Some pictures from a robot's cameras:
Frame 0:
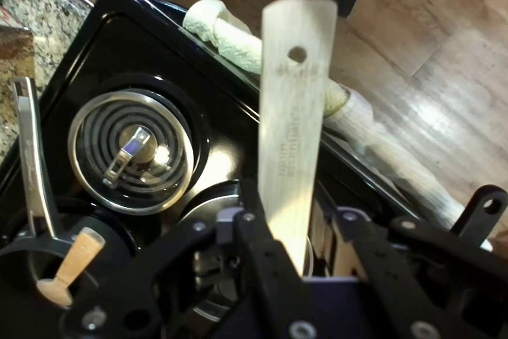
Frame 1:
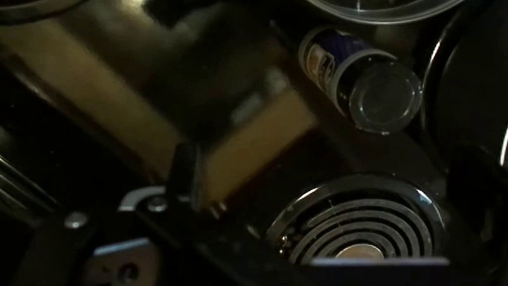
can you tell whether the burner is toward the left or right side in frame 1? right
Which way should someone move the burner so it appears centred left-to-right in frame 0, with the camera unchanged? right
